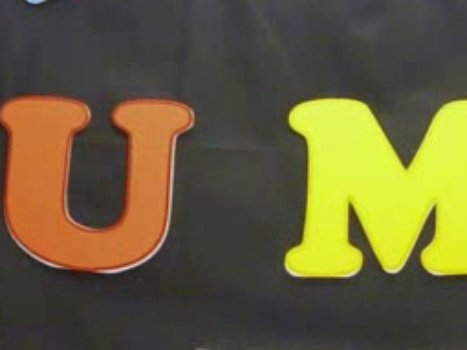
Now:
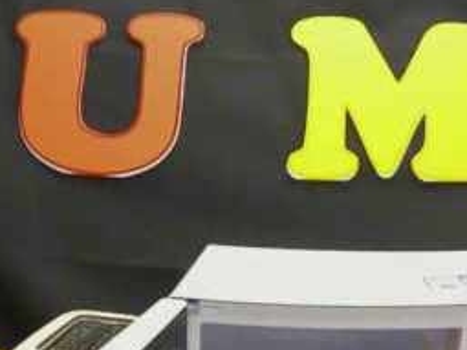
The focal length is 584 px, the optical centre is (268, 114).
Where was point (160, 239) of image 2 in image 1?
[154, 336]
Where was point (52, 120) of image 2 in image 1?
[38, 213]
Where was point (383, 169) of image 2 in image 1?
[390, 264]
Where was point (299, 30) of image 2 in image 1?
[297, 115]
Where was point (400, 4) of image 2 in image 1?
[408, 81]
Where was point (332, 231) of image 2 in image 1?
[335, 330]
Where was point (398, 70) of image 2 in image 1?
[406, 156]
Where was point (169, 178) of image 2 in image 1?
[162, 274]
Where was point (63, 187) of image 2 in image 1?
[53, 282]
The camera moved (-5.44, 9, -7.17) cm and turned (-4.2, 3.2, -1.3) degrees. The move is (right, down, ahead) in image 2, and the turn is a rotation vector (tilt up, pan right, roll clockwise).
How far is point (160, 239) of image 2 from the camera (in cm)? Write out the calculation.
In image 1: (154, 336)
Lens distortion: too large to triangulate
Estimated depth ≈ 88.8 cm
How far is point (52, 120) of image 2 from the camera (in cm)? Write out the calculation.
In image 1: (38, 213)
Lens distortion: too large to triangulate
Estimated depth ≈ 90.7 cm
